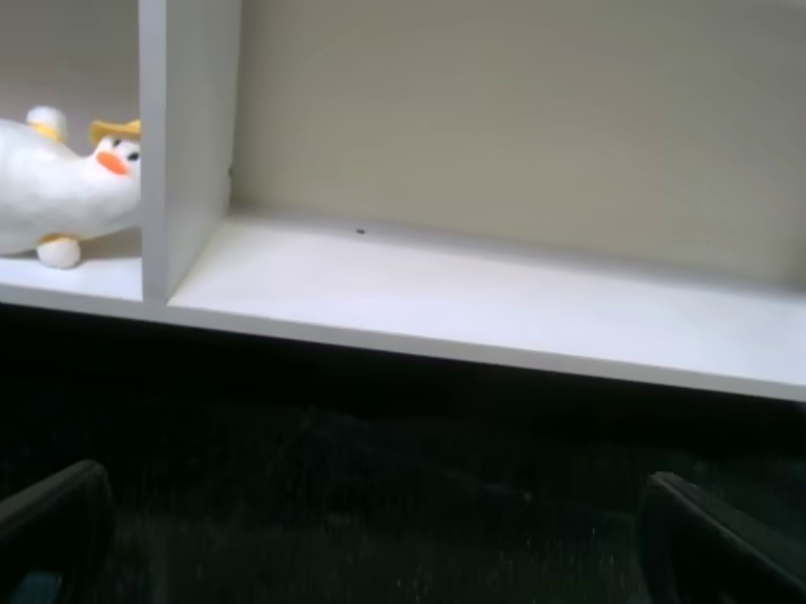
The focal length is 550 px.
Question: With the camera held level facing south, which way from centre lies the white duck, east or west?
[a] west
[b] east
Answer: [b] east

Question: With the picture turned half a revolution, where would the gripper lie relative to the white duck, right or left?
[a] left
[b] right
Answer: [a] left

